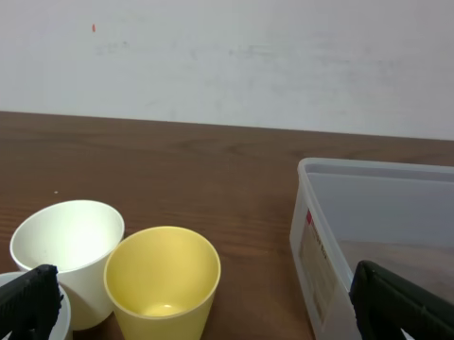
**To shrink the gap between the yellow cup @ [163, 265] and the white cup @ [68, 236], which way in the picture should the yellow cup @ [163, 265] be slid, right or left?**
Left.

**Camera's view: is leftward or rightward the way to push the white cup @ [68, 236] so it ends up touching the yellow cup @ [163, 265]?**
Rightward.

